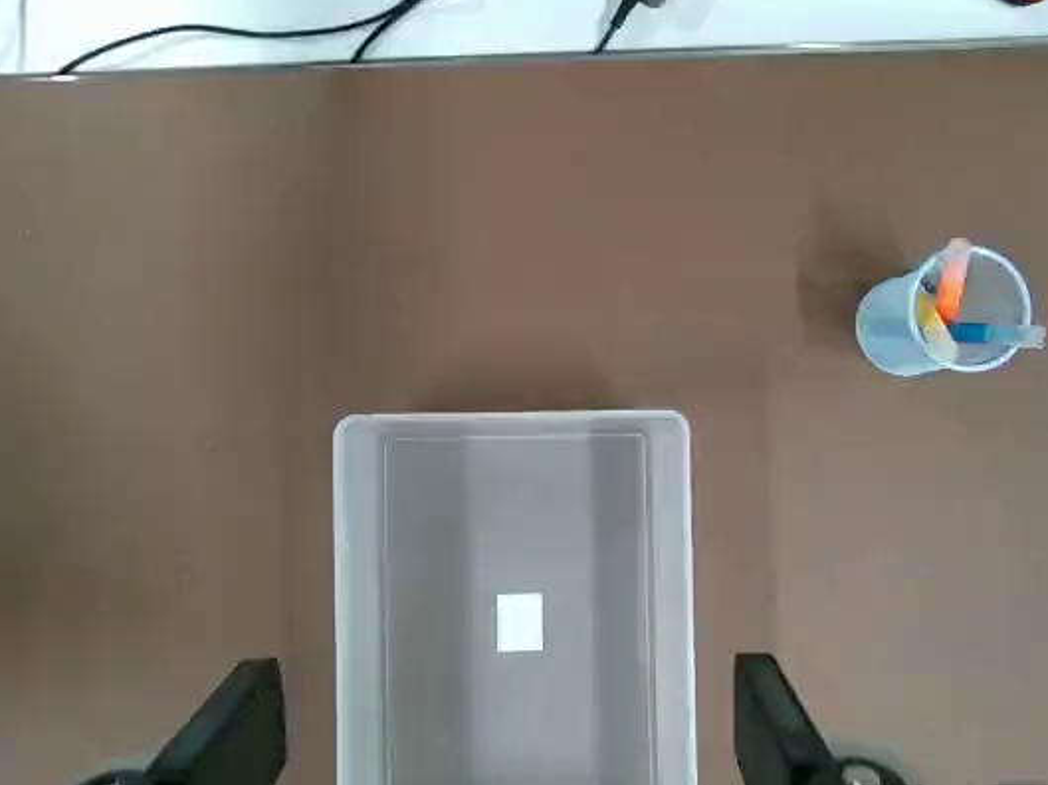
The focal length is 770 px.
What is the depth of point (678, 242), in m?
0.630
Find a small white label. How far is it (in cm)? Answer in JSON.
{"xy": [518, 607], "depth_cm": 60.5}
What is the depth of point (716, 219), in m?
0.632
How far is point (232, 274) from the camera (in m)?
0.615
